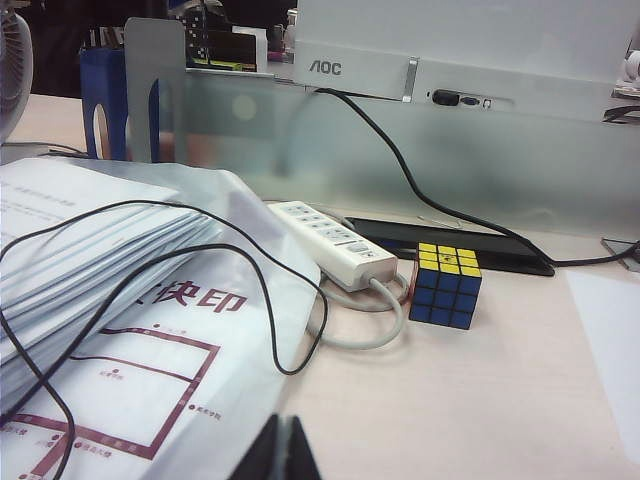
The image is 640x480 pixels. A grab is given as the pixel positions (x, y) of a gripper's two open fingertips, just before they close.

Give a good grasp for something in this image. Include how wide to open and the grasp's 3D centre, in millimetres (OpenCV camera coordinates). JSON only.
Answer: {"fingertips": [[401, 279], [482, 292]], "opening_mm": 79, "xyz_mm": [111, 44, 448]}

